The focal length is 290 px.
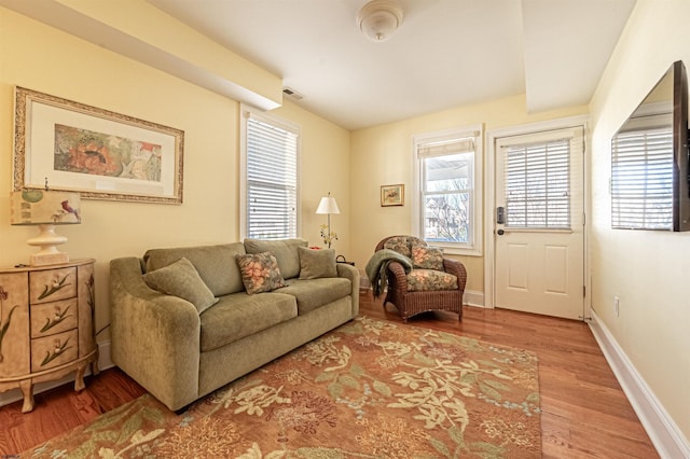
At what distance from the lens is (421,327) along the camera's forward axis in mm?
2982

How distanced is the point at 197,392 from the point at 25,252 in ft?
4.76

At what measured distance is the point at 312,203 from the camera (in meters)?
4.10

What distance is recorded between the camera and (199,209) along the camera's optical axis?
9.16 ft

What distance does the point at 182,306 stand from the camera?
1621 mm

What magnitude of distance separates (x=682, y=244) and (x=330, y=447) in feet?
6.18

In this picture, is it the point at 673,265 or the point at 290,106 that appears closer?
the point at 673,265

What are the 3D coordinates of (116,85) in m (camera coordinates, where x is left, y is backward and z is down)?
(1.76, -2.21, -1.11)

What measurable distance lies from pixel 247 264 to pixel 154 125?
1.41 metres

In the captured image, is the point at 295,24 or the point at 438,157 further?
the point at 438,157

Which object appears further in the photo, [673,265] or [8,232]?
[8,232]

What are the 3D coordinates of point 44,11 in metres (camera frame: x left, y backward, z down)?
(1.84, -1.76, -1.34)

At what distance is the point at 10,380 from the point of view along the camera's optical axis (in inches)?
62.7

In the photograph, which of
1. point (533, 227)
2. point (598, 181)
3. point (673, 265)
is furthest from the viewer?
point (533, 227)

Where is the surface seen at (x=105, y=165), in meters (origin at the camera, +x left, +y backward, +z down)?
(1.82, -2.17, -0.49)

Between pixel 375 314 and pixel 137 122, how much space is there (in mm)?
2983

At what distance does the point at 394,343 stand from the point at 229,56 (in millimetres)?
2996

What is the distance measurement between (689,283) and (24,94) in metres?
3.71

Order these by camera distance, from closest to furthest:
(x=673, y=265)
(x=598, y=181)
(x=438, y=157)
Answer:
(x=673, y=265) → (x=598, y=181) → (x=438, y=157)

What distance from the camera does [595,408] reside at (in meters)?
1.68

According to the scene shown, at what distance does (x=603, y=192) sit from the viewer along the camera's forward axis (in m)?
2.60

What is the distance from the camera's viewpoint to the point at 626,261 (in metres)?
2.01

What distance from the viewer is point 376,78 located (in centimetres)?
307
